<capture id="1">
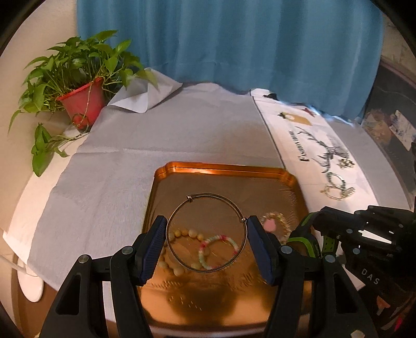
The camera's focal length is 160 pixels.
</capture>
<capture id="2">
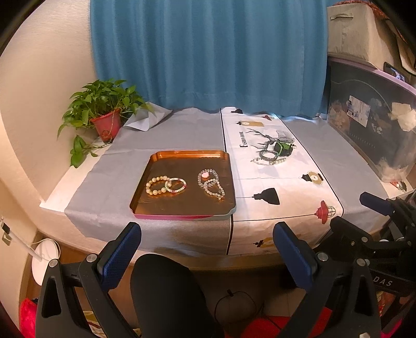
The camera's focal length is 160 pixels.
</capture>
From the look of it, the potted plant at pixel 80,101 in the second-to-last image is 28.2 cm from the camera.
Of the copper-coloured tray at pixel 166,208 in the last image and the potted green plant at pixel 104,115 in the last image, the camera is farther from the potted green plant.
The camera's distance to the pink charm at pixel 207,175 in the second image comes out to 43.5 cm.
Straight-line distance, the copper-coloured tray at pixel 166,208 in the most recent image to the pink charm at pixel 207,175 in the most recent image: 14.4 cm.
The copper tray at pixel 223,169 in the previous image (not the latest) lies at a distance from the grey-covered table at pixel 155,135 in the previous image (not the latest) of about 18.2 cm.
